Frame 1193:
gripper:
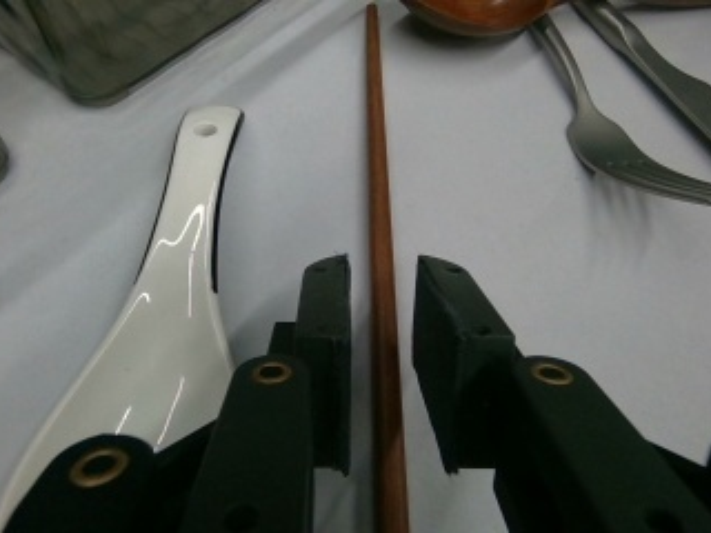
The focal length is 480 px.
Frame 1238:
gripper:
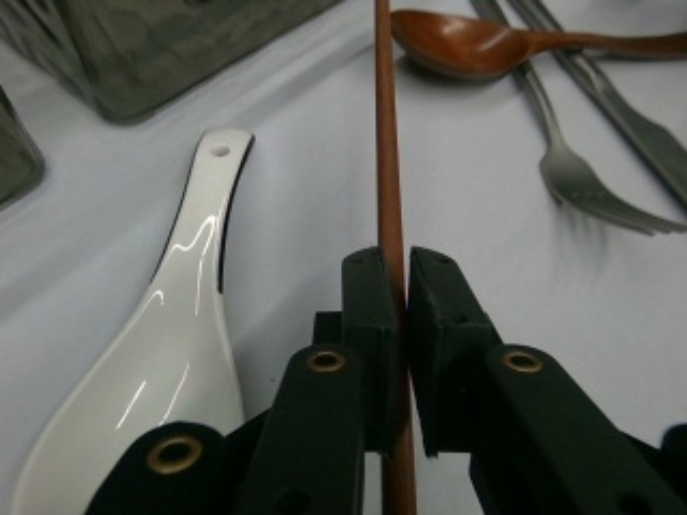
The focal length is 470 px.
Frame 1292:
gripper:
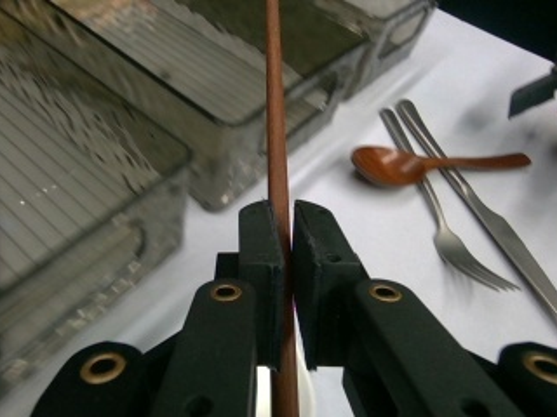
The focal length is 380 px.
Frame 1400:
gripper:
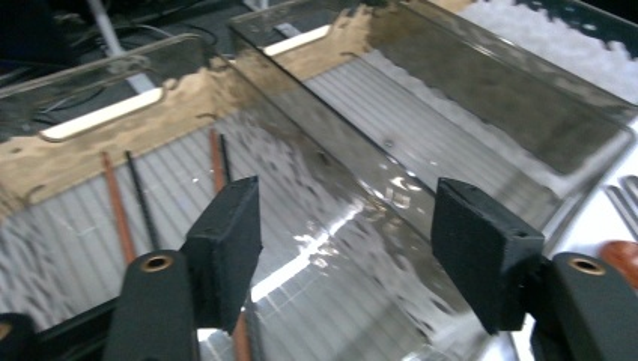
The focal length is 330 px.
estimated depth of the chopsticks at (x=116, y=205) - 22.7 centimetres.
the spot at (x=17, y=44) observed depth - 108.1 centimetres.
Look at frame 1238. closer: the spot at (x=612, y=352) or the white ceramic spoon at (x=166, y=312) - The white ceramic spoon at (x=166, y=312).
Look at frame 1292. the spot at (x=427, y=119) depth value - 36.1 centimetres.
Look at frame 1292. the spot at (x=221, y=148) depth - 19.6 centimetres.
